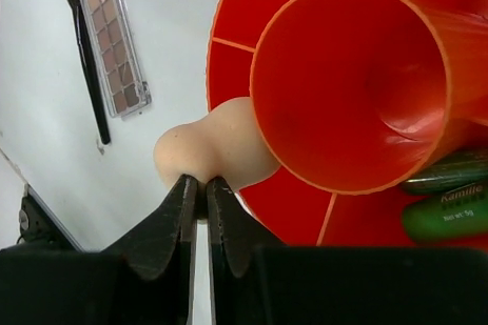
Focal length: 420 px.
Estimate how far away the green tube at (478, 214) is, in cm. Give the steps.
Physical size ≈ 1.7 cm
Edge pixels: (469, 185), (484, 233)
Size in the image = √((484 − 469)² + (233 − 185)²) = 50 px
Depth = focal length × physical size / size in the image = 420 × 1.7 / 50 = 14.3 cm
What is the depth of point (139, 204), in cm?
39.7
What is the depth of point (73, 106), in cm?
46.1
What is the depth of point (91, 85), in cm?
41.6
